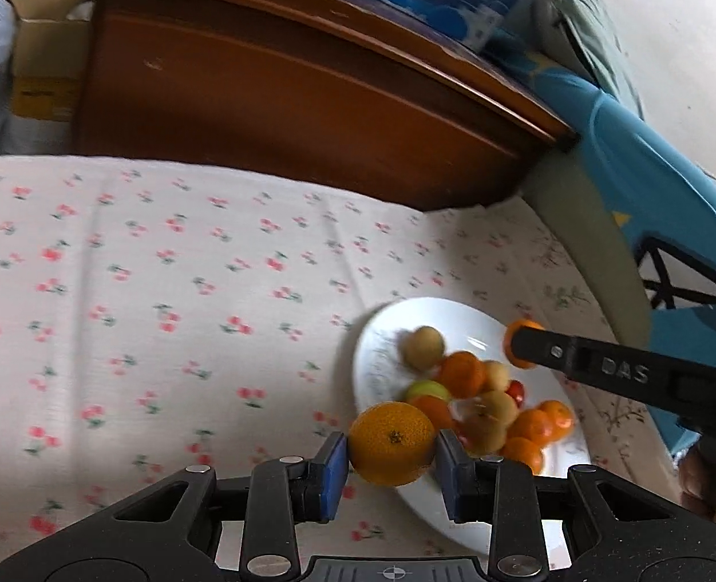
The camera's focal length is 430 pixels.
Operator: Straight-line distance, point [284, 221] to the green fruit at [426, 390]? I need it in inches.
Robot: Roughly 6.7 inches
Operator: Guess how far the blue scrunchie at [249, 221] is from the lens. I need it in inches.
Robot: Not in frame
Operator: Point to the cherry-print cloth.
Robot: [137, 298]
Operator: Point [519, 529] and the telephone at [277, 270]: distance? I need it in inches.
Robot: Not in frame
Operator: How distant is point [593, 413] from the brownish round fruit at [423, 346]? I need it in inches.
Robot: Roughly 6.6 inches
